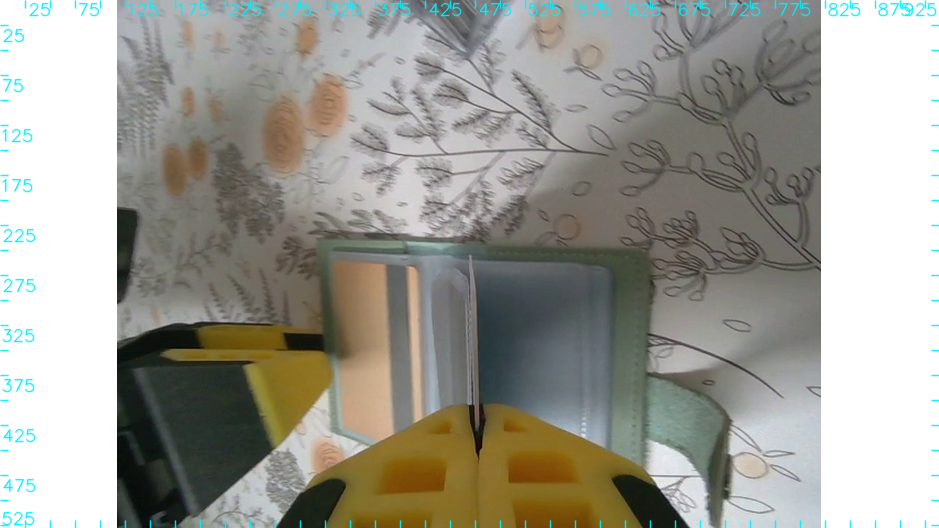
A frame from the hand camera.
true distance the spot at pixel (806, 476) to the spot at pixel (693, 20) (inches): 5.1
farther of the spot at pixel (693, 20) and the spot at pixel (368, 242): spot at pixel (368, 242)
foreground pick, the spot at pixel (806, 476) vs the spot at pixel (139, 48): spot at pixel (806, 476)
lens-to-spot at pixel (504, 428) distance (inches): 3.2
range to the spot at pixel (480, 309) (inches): 6.5
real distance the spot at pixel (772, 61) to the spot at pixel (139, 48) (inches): 16.4
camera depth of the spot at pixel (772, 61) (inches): 4.3
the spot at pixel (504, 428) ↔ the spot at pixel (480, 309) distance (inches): 3.3
